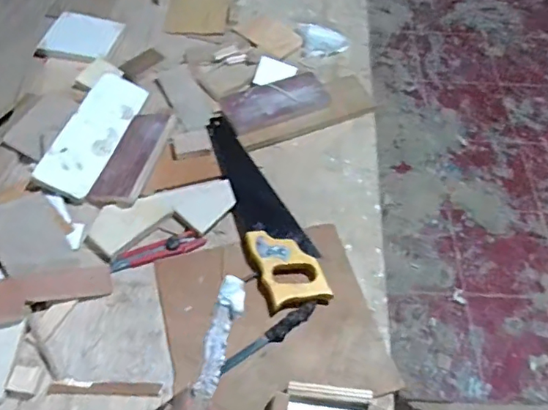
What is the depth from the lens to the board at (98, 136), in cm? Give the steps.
Edge pixels: (125, 79), (54, 191)
Real size across the line of sight ~ 24.6 cm
Size in the image = sqrt((125 - 54)**2 + (191 - 79)**2) = 133 px
Focal length ~ 510 px
Distance from the camera = focal length * real size / size in the image = 510 * 24.6 / 133 = 94.3 cm
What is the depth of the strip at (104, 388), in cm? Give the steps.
Edge pixels: (48, 387), (161, 389)
Real size across the line of sight ~ 15.8 cm
Size in the image = sqrt((161 - 48)**2 + (389 - 387)**2) = 113 px
Distance from the camera = focal length * real size / size in the image = 510 * 15.8 / 113 = 71.3 cm
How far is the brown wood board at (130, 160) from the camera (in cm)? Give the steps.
Edge pixels: (162, 113), (106, 204)
Real size across the line of sight ~ 19.3 cm
Size in the image = sqrt((162 - 106)**2 + (204 - 113)**2) = 107 px
Distance from the camera = focal length * real size / size in the image = 510 * 19.3 / 107 = 92.0 cm
